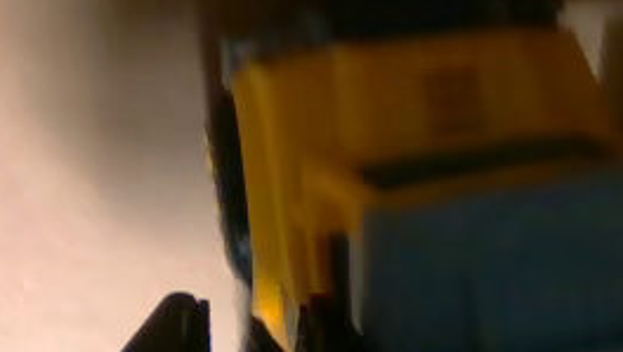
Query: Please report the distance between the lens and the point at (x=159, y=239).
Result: 152 mm.
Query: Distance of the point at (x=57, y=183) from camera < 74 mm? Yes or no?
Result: No.
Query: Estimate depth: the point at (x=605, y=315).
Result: 96 mm.
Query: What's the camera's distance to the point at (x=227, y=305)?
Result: 157 mm.
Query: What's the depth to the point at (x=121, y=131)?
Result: 147 mm.
